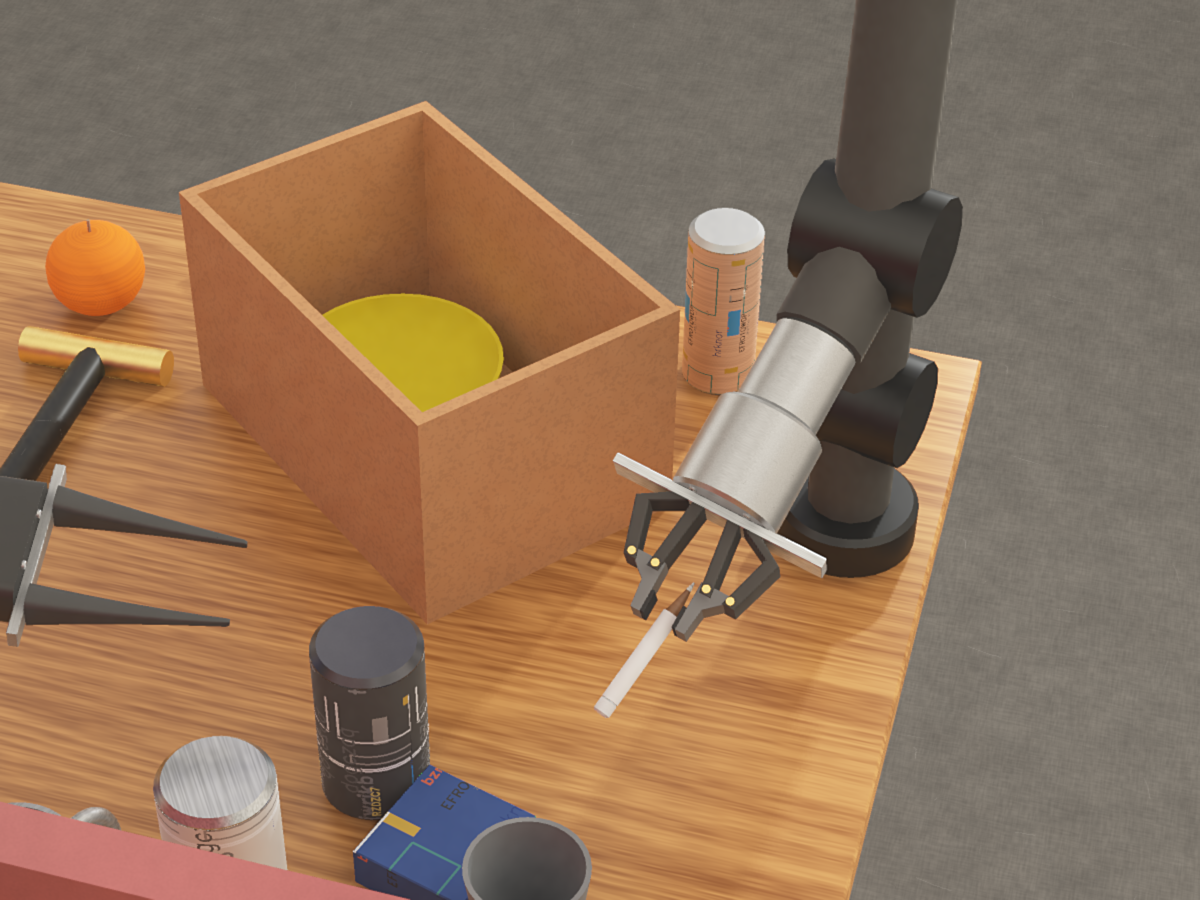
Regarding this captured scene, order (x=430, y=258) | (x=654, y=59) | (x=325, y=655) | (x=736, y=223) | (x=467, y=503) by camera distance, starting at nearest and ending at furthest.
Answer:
(x=325, y=655), (x=467, y=503), (x=736, y=223), (x=430, y=258), (x=654, y=59)

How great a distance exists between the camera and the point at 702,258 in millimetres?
1620

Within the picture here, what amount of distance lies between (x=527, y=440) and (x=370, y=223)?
29.9cm

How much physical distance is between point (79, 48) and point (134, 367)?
7.493 ft

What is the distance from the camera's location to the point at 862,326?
1316mm

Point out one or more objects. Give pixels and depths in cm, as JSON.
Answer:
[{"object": "box", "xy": [428, 838], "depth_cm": 134.5}]

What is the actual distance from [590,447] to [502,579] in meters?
0.11

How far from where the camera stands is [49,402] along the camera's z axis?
5.385ft

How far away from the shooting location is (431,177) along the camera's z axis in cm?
169.6

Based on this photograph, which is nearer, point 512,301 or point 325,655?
point 325,655

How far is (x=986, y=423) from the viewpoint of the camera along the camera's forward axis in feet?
10.29

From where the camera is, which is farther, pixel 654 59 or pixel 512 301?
pixel 654 59

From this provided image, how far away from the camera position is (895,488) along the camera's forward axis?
157.1 cm

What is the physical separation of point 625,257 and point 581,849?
2194 mm

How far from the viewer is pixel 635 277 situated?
1521mm

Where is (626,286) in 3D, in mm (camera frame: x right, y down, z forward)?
(17, -107, 1523)

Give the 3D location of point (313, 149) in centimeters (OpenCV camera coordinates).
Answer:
(-20.0, -21.0, 162.8)

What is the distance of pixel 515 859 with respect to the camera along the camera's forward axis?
130.2 cm
